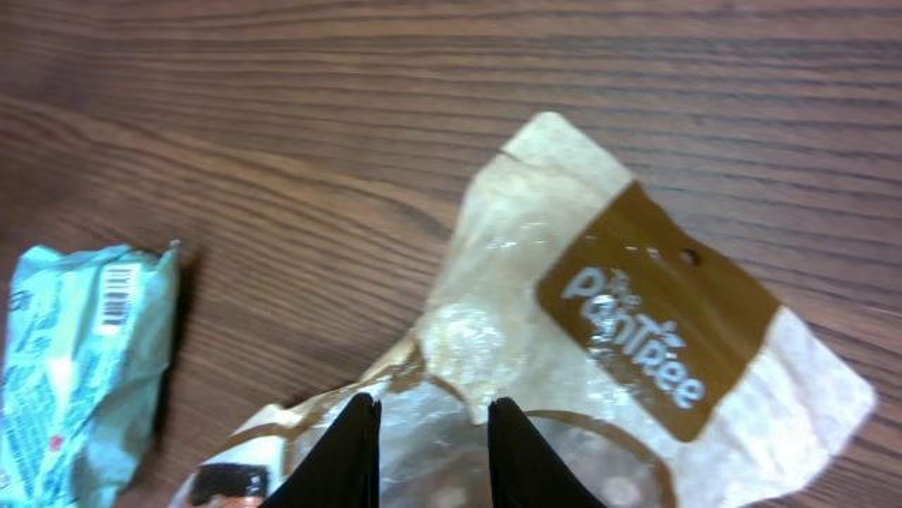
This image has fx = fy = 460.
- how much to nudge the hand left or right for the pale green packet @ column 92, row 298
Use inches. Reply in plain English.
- The sideways correction needed to align the end effector with the pale green packet @ column 92, row 298 is 5.8 inches to the left.
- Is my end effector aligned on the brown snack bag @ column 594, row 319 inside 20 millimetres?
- no
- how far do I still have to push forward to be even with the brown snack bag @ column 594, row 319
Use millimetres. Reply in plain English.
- The approach-axis offset between the TCP and the brown snack bag @ column 594, row 319 is 55 millimetres.
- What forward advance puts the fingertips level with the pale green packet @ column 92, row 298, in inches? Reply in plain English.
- Looking down the gripper's axis, the fingertips are behind the pale green packet @ column 92, row 298 by 3.5 inches.
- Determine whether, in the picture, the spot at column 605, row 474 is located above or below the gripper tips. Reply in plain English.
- In the picture, the spot at column 605, row 474 is below the gripper tips.
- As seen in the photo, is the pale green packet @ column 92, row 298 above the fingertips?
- Yes.
